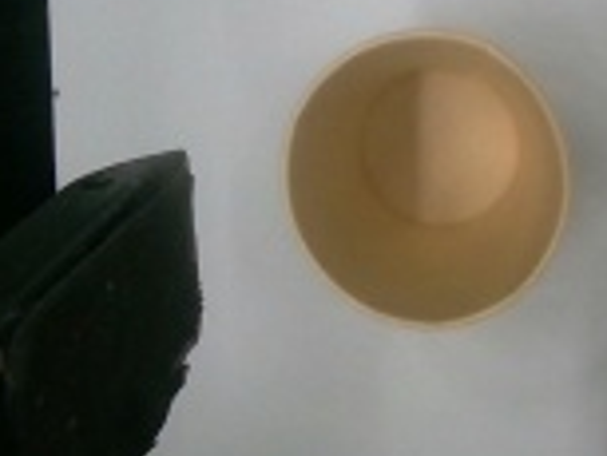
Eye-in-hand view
Prompt: distance camera the tan paper cup @ (426,176)
Use mm. Leave out the unit.
Response: 291

Prompt: Tell me the distance from the viewpoint to the spot at pixel (259,132). Use mm. Leave out the unit.
Response: 303

Prompt: From this vantage point, how far off is the spot at pixel (148,89)? Use mm. Leave out the unit.
Response: 308

Prompt: Give me the depth of the spot at pixel (21,37). Use mm. Leave out the unit.
Response: 309

Prompt: How far off is the spot at pixel (291,25) from whoever took this picture? Use mm. Leave out the unit.
Response: 293

